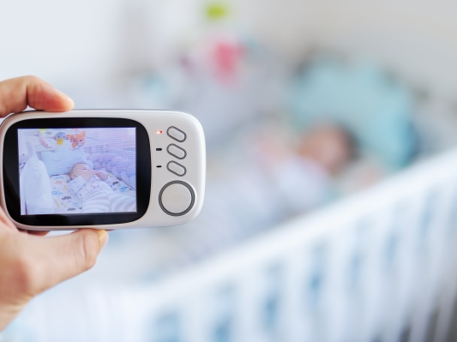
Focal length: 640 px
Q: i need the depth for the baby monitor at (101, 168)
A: That's 36 cm.
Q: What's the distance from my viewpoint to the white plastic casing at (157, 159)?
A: It's 36 cm away.
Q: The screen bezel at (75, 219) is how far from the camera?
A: 36 cm.
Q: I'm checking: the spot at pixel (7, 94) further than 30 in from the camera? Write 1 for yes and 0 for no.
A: 0
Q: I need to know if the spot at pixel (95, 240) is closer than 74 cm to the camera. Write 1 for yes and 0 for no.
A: 1
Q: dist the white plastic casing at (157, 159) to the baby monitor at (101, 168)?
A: Somewhere around 3 cm.
